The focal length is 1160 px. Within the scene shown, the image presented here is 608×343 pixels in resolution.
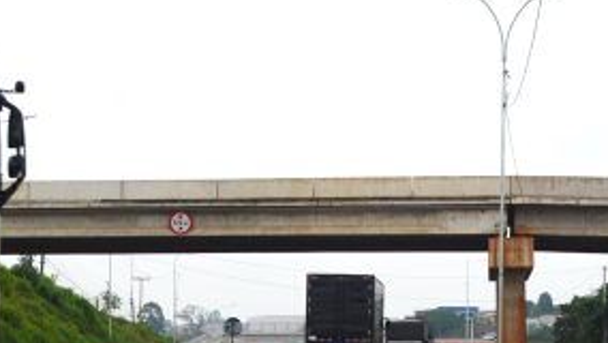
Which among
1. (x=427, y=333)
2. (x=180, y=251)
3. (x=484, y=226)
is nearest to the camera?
(x=484, y=226)

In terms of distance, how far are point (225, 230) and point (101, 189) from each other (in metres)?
4.75

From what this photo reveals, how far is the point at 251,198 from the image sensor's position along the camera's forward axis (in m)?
42.0

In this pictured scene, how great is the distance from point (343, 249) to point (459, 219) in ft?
24.8

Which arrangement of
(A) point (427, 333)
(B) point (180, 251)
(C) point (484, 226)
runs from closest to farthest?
(C) point (484, 226)
(B) point (180, 251)
(A) point (427, 333)

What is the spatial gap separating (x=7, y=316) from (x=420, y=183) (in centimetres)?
1767

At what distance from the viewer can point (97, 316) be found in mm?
62931

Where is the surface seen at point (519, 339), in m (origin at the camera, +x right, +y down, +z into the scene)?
(7.65, 5.97, 40.91)

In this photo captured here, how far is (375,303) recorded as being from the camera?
46.5m

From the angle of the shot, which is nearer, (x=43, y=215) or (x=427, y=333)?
(x=43, y=215)

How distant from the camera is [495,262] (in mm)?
40647

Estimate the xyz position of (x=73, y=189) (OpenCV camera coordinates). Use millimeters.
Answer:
(-8369, 666, 42623)

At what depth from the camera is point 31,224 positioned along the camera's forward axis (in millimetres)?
42617

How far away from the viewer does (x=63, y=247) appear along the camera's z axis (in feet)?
151

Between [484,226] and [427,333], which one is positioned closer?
[484,226]

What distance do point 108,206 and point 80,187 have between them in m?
1.23

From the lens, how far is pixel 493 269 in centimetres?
4217

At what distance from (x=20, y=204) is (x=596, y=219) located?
20.7 metres

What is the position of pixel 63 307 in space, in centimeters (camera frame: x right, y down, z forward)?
(-1197, 677, 5825)

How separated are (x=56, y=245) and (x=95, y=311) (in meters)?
18.5

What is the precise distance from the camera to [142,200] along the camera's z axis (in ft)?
139

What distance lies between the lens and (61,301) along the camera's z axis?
58791 millimetres
